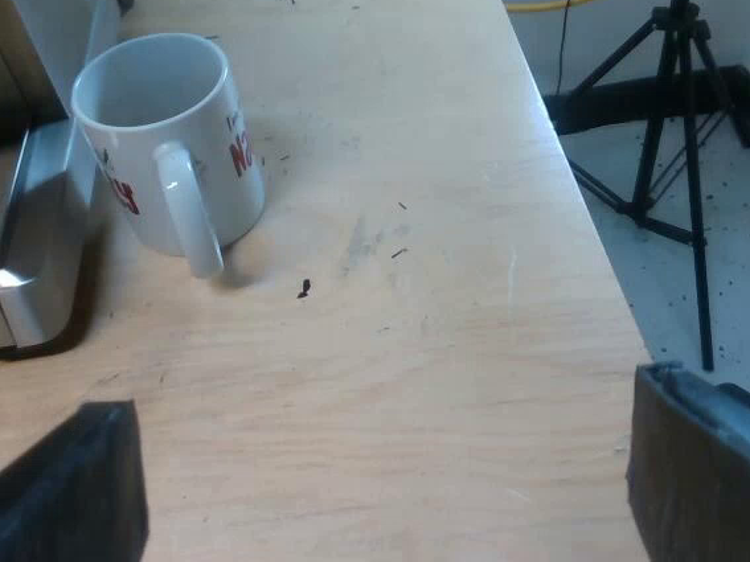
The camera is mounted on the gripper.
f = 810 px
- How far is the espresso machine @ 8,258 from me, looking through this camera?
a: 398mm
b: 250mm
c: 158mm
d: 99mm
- a: 398mm
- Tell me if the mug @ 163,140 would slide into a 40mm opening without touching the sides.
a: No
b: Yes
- a: No
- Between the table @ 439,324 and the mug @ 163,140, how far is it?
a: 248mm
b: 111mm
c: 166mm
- c: 166mm
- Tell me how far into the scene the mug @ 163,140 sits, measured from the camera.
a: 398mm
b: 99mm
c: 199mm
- a: 398mm
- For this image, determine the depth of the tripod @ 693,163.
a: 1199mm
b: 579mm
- a: 1199mm
